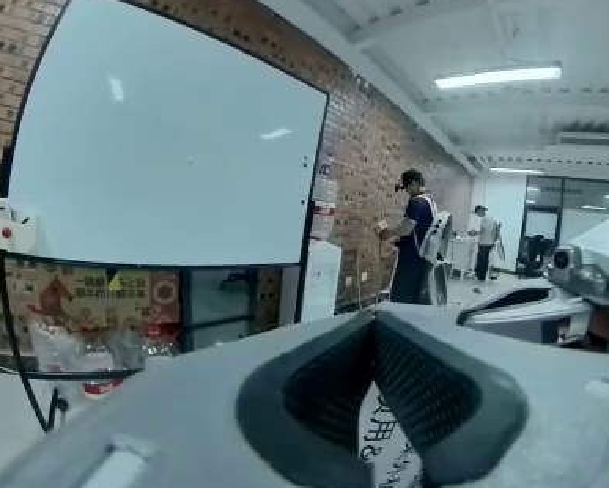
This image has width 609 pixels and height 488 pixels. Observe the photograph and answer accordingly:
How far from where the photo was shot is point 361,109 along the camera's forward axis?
8.605 feet

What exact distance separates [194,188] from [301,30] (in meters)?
2.13

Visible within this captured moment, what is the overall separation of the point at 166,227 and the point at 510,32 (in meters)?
3.41

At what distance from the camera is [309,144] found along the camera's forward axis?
1.35 m

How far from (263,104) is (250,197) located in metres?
0.49

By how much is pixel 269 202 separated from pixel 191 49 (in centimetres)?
84.6

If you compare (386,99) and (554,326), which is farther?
(386,99)

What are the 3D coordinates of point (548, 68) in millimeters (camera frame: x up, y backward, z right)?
(1633, -1054, 2197)

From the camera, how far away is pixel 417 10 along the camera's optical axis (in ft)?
4.97

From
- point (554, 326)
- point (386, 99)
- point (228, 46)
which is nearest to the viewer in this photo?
point (554, 326)

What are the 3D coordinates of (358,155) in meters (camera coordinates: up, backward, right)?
(1.093, -2.729, 0.624)

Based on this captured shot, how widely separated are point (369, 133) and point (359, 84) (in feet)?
2.14

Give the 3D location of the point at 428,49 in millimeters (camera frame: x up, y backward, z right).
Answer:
(2432, -2056, 1409)

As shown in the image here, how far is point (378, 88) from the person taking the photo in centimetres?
267.8

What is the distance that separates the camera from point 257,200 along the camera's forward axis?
49.53 inches

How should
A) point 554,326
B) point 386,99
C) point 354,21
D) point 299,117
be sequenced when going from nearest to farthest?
point 554,326, point 299,117, point 354,21, point 386,99

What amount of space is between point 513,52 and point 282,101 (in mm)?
2866

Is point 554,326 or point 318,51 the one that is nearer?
point 554,326

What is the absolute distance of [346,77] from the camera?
2394 mm

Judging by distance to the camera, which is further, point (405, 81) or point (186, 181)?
point (405, 81)

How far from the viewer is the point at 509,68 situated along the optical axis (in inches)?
52.84

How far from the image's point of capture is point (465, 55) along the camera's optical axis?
1.89 metres

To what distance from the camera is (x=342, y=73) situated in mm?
2344
